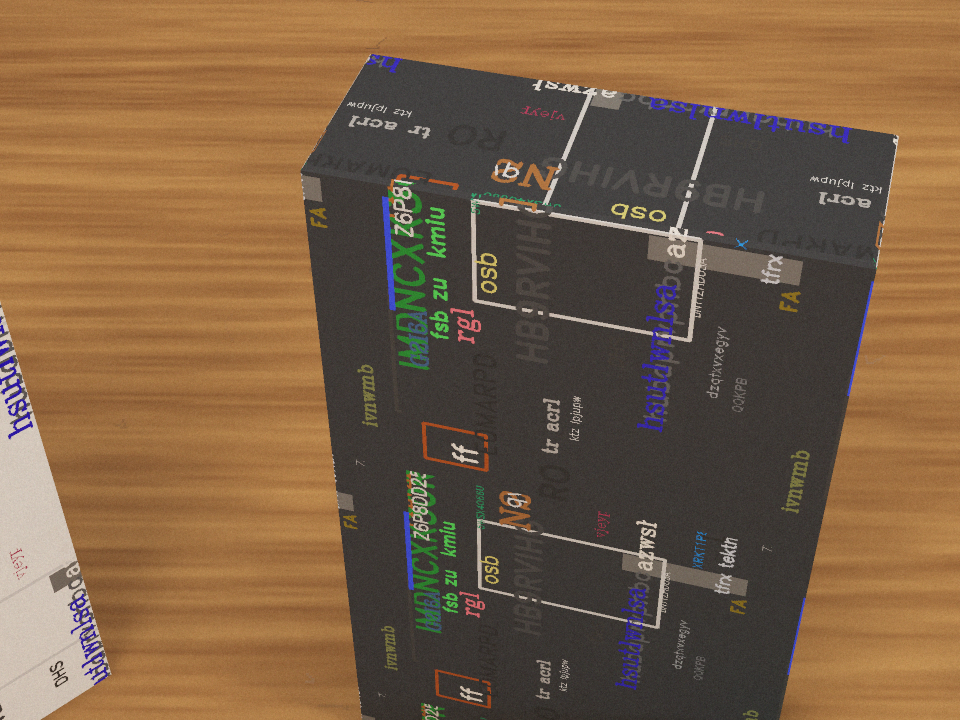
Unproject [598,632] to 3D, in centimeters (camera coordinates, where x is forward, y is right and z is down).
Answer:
(32.1, 2.4, 5.5)

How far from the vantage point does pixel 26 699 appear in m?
0.366

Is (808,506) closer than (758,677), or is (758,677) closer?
(808,506)

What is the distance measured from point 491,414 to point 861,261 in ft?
0.250

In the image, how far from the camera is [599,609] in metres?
0.316

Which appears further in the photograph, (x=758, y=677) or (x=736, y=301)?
(x=758, y=677)

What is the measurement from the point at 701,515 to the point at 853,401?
0.562ft

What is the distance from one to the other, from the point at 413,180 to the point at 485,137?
0.016 m

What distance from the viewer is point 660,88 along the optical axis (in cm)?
55.7

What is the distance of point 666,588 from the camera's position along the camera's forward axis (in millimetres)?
305

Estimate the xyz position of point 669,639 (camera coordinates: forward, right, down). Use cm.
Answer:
(31.6, 3.8, 5.6)

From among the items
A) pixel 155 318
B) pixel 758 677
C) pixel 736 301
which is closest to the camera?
pixel 736 301

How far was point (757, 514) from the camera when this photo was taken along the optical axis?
284 millimetres

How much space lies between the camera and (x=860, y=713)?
37.3 cm

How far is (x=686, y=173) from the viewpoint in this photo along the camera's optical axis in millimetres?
255

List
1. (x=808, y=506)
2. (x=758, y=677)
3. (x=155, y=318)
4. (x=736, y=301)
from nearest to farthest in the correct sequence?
(x=736, y=301)
(x=808, y=506)
(x=758, y=677)
(x=155, y=318)

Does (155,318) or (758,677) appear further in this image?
(155,318)

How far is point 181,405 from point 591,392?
202mm

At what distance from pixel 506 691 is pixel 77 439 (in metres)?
0.158

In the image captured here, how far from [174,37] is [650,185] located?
0.370 m

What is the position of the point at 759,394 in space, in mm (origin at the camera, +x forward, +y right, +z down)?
(264, 46, 6)

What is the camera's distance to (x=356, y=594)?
0.336 m

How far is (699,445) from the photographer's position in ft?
0.906
